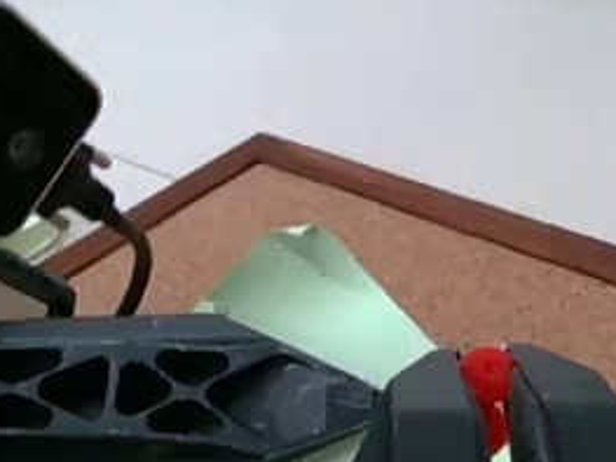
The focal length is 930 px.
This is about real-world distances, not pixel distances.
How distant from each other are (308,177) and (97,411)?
0.840 feet

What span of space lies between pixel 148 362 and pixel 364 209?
22.9 cm

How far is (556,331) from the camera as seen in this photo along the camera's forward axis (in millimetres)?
281

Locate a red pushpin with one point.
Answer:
(481, 369)

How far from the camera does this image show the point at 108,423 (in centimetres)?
14.2

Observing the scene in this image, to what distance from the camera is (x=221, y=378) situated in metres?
0.14

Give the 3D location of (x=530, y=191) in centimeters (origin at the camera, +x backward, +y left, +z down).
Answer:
(-37.5, -9.2, -1.6)

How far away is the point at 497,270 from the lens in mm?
314

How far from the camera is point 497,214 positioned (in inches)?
13.46

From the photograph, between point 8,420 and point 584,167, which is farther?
point 584,167

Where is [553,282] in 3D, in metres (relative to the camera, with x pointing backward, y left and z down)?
(-0.302, -0.083, 0.017)

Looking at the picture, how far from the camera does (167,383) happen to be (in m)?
0.14

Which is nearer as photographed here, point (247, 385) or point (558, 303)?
point (247, 385)

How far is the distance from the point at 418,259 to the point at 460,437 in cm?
25.8

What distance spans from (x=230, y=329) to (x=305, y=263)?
0.02m

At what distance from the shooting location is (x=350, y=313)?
5.90 inches

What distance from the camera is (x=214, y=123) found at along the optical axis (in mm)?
491

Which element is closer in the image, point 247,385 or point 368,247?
point 247,385
